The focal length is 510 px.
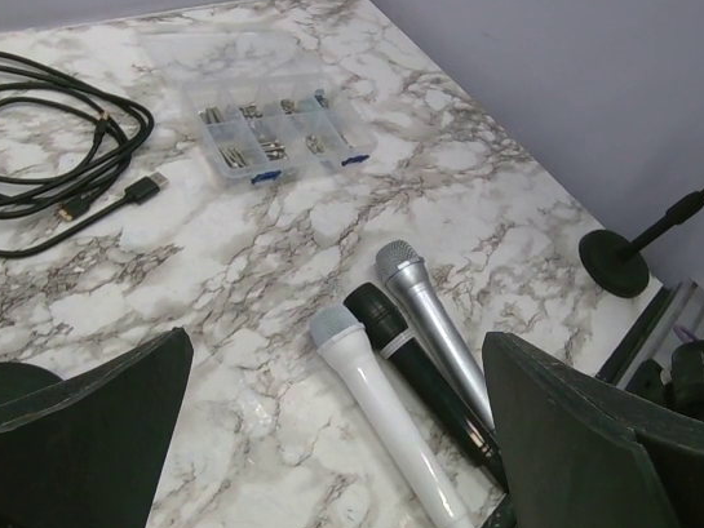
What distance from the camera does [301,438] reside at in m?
0.430

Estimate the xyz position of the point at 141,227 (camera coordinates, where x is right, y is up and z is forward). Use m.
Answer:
(-0.203, 0.035, 0.491)

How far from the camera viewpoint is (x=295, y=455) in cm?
42.0

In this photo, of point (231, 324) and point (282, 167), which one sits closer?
point (231, 324)

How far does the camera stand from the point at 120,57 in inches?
23.96

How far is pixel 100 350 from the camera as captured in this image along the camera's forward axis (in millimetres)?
415

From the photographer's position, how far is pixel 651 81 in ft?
2.222

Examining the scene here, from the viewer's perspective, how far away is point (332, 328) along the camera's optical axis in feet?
1.476

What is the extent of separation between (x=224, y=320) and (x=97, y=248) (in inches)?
5.20

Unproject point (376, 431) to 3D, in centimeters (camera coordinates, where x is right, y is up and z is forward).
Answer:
(2.2, -14.8, 43.9)

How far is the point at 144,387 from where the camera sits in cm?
11.7

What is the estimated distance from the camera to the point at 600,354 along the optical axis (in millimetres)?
607

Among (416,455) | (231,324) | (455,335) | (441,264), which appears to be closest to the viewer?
(416,455)

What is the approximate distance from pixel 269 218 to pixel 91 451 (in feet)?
1.528

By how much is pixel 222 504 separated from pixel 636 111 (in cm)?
71.5

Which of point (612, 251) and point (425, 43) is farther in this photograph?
point (425, 43)

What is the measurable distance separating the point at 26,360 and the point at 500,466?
410 millimetres

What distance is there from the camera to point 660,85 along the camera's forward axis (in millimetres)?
671

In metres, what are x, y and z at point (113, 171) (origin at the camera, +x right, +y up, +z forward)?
(-0.238, 0.092, 0.509)

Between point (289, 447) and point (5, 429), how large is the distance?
367mm

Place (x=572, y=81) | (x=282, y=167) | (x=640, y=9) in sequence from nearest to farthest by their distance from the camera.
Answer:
(x=282, y=167)
(x=640, y=9)
(x=572, y=81)

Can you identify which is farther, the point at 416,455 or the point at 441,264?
the point at 441,264

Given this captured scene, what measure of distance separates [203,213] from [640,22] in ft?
1.996
